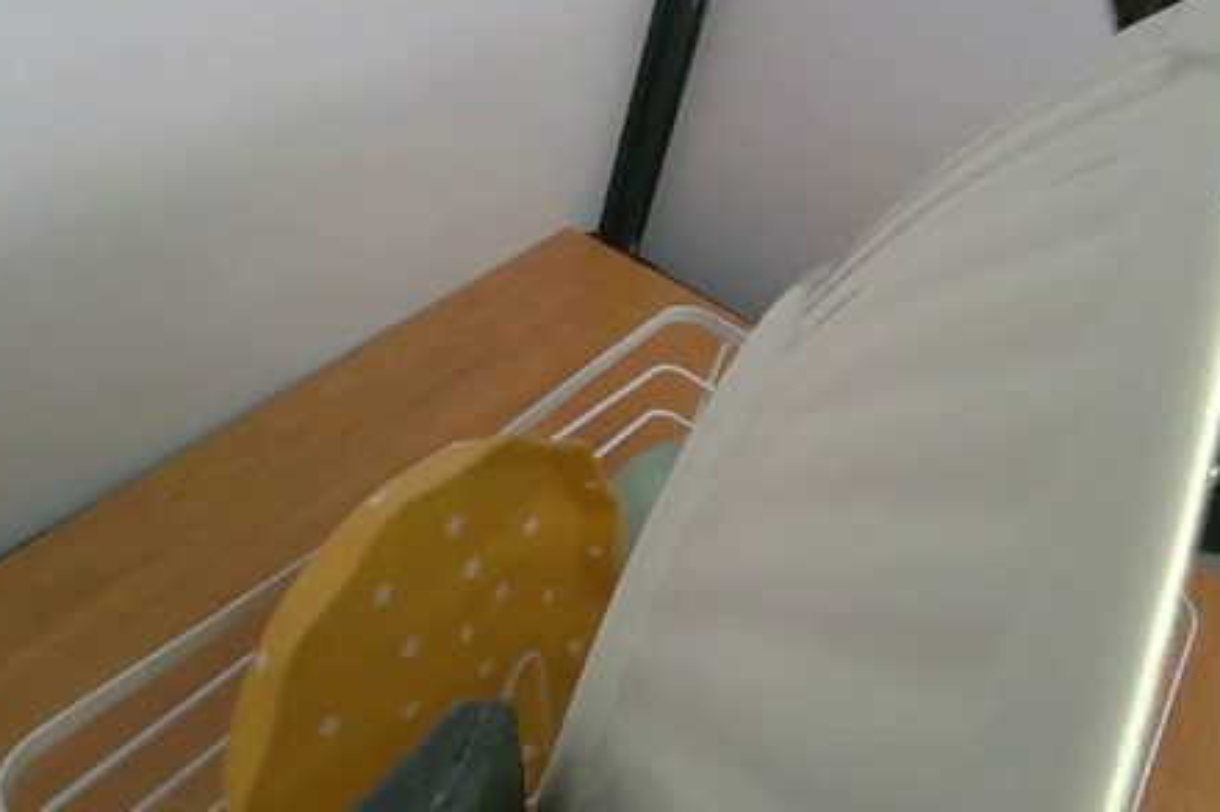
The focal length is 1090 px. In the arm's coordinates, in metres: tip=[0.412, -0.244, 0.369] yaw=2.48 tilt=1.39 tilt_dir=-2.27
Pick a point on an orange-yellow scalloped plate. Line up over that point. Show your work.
Orange-yellow scalloped plate: pixel (428, 633)
Spot straight below the gripper: (680, 768)
Error right in the image: about -0.037 m
Error up in the image: about 0.201 m
Image right, in the arm's axes = (cos(yaw), sin(yaw)) = (cos(2.48), sin(2.48)) = (-0.789, 0.614)
Image up, in the arm's axes = (-sin(yaw), cos(yaw)) = (-0.614, -0.789)
Move = error right * image right + error up * image up = -0.037 * (-0.789, 0.614) + 0.201 * (-0.614, -0.789) = (-0.094, -0.181) m
Goal = tip + move = (0.412, -0.244) + (-0.094, -0.181) = (0.318, -0.425) m
Distance to move = sqrt((-0.094)^2 + (-0.181)^2) = 0.204 m
Lined up already (within 0.02 m)? 0.204 >= 0.02, so no
